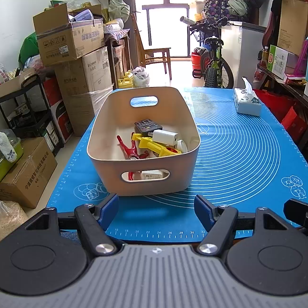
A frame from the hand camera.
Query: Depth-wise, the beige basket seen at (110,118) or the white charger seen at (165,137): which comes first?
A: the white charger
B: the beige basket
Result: A
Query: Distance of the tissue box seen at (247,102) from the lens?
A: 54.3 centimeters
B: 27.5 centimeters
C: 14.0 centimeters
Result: A
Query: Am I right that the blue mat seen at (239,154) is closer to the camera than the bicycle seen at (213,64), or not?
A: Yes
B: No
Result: A
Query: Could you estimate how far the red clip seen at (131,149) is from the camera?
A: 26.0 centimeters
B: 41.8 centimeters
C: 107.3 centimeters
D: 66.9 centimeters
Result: B
